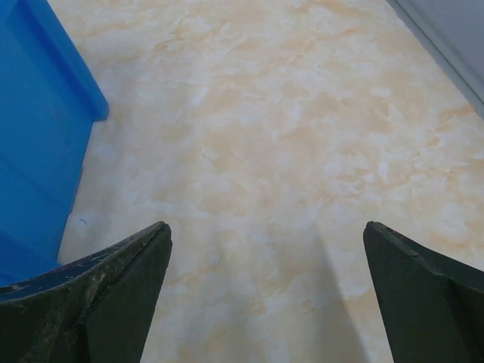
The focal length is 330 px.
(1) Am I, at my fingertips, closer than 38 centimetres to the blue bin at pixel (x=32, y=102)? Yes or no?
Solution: Yes
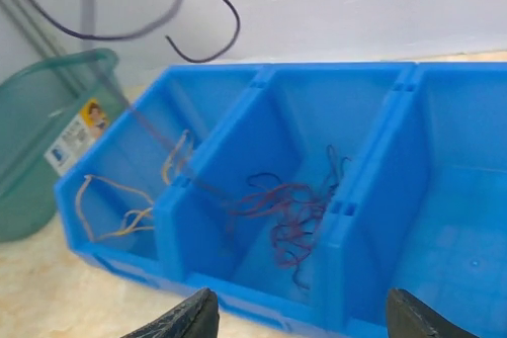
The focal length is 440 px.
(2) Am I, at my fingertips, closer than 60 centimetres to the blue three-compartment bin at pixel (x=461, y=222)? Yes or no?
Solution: Yes
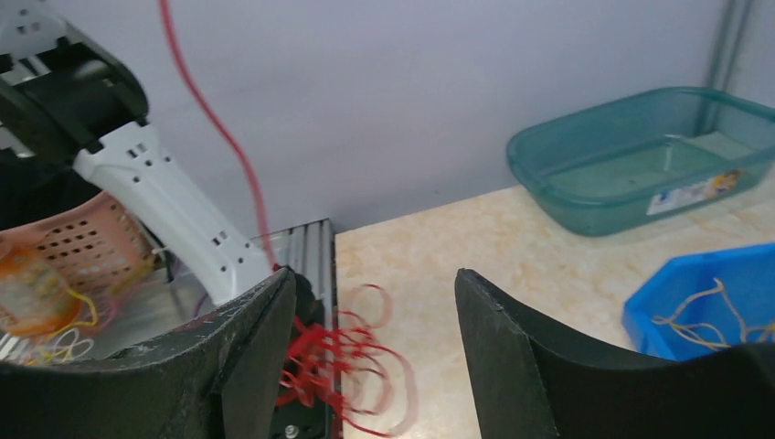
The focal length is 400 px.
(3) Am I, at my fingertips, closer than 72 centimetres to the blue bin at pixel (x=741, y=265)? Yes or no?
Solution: Yes
